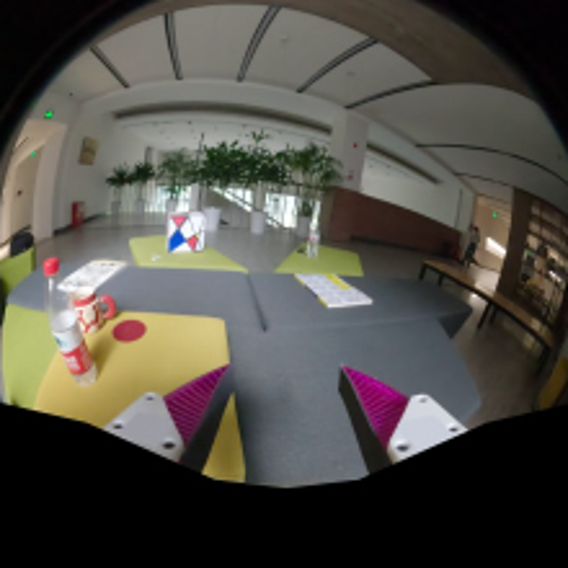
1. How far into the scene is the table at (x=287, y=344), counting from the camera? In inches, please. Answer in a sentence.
The camera is separated from the table at (x=287, y=344) by 22.7 in.
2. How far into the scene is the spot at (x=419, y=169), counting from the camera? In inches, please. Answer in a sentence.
The camera is separated from the spot at (x=419, y=169) by 239.5 in.
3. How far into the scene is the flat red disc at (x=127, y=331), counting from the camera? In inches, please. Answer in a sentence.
The camera is separated from the flat red disc at (x=127, y=331) by 16.5 in.
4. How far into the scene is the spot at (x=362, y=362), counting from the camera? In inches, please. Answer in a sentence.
The camera is separated from the spot at (x=362, y=362) by 21.2 in.
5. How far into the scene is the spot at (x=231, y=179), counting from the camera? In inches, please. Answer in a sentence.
The camera is separated from the spot at (x=231, y=179) by 140.1 in.
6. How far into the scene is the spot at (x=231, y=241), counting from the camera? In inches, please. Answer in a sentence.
The camera is separated from the spot at (x=231, y=241) by 134.7 in.
